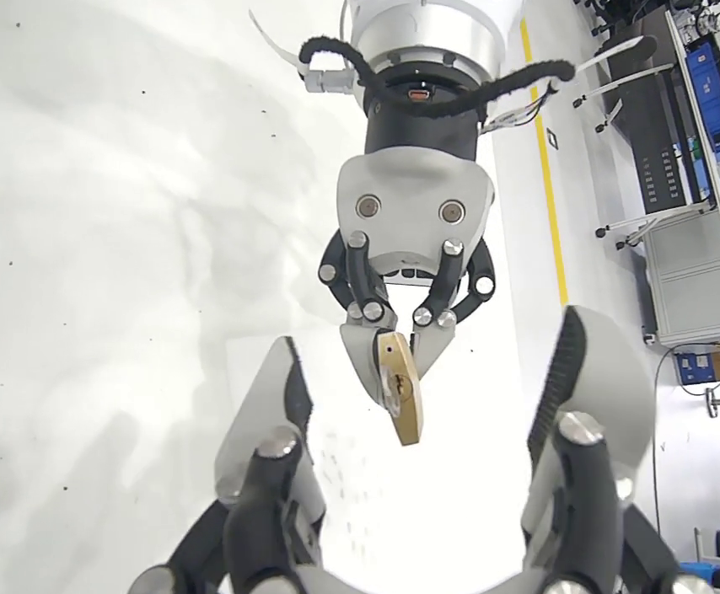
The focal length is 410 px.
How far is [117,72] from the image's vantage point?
32.8 cm

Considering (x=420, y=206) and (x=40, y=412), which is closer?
(x=420, y=206)

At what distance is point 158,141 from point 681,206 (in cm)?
298.8

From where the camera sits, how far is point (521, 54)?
2535mm

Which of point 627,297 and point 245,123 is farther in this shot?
point 627,297

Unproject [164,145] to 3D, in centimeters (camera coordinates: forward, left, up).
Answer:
(33.4, 15.0, 11.8)

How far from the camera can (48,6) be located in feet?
1.02

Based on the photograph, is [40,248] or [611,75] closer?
[40,248]

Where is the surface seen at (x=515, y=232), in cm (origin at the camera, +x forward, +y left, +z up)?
(197.9, -79.5, 33.1)

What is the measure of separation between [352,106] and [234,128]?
14.6 centimetres

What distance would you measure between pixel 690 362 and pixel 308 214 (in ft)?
12.82

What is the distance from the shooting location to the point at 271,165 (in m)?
0.38

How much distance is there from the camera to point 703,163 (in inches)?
88.25

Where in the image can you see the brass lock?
[403,394]

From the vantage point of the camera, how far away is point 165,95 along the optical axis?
0.34 m

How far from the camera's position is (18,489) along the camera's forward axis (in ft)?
0.76

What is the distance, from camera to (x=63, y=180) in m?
0.29

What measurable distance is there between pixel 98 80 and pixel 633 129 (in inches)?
132.94
